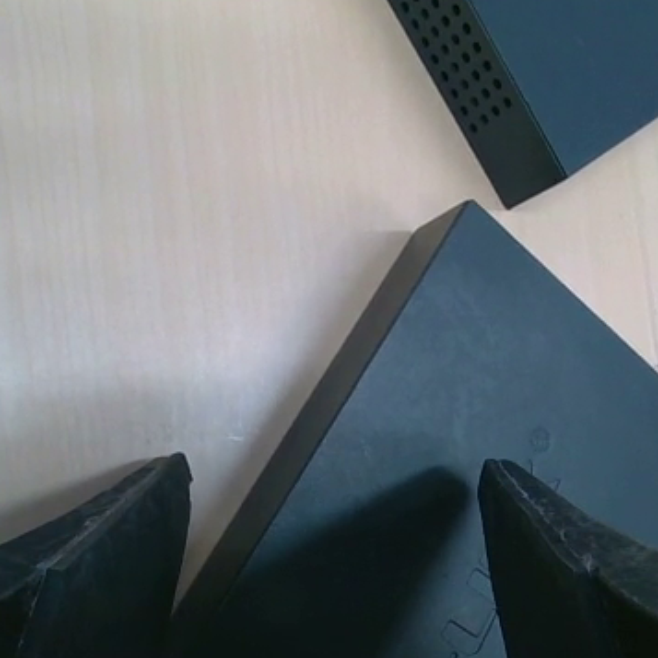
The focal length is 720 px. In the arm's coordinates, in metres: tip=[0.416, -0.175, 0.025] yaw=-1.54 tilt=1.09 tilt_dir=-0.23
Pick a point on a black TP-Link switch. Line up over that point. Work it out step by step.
Black TP-Link switch: at (553, 45)
Going straight down, the gripper lands at: (336, 473)
Gap right in the image ≈ 0.055 m
Gap up in the image ≈ 0.106 m
Image right, in the arm's axes = (cos(yaw), sin(yaw)) = (cos(-1.54), sin(-1.54)) = (0.031, -1.000)
Image up, in the arm's axes = (-sin(yaw), cos(yaw)) = (1.000, 0.031)
Move = gap right × image right + gap up × image up = 0.055 × (0.031, -1.000) + 0.106 × (1.000, 0.031) = (0.108, -0.052) m
New position = tip + move = (0.416, -0.175) + (0.108, -0.052) = (0.524, -0.227) m
Distance to move = √(0.108² + (-0.052)²) = 0.120 m
Lined up before moving (within 0.02 m)? 0.120 ≥ 0.02, so no
